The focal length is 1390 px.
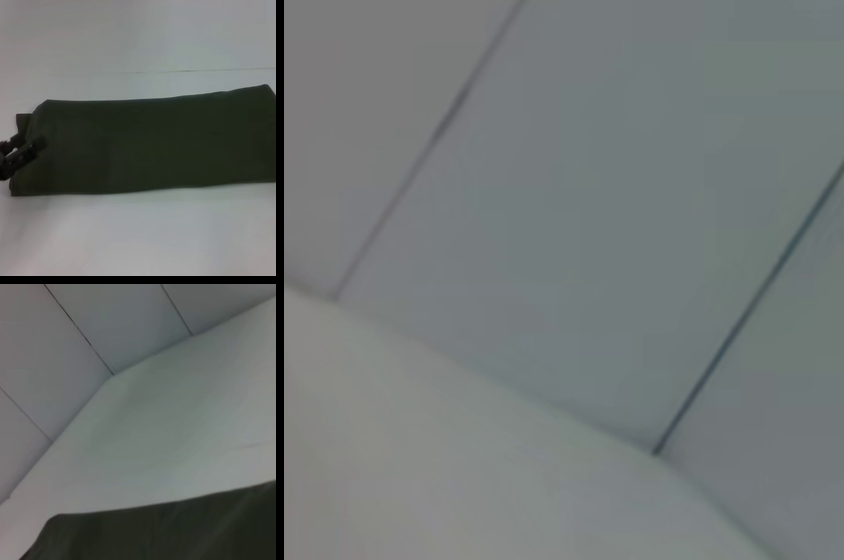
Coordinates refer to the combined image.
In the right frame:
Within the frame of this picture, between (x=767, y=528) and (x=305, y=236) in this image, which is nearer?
(x=305, y=236)

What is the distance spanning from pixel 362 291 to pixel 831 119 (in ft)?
1.565

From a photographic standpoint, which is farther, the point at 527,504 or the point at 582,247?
the point at 582,247

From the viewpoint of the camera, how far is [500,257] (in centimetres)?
115.9

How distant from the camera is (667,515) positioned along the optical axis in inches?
43.32

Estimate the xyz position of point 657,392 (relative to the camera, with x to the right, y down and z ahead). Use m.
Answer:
(0.088, 0.106, 1.314)

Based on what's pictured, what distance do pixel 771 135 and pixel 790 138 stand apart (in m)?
0.023

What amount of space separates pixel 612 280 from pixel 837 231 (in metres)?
0.232

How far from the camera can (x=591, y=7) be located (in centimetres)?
111.9

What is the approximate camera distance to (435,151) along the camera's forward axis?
1090mm

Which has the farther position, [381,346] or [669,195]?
[669,195]

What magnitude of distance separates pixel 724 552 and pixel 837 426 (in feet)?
0.583

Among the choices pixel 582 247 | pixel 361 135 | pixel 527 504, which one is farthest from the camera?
pixel 582 247

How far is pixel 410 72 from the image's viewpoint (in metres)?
1.056

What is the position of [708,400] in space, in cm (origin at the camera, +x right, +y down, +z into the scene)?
(13.8, 11.7, 132.8)

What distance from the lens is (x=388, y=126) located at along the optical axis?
106.3 cm

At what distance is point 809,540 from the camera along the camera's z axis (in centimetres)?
119.2

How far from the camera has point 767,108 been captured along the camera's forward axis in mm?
1249

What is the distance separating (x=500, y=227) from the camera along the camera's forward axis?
1.148 metres

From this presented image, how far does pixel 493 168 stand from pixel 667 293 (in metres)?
0.233

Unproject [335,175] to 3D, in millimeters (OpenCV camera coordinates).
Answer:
(-168, -78, 1055)

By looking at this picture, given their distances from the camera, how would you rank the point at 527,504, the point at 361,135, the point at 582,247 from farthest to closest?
the point at 582,247, the point at 361,135, the point at 527,504

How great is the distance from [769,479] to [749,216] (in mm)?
244
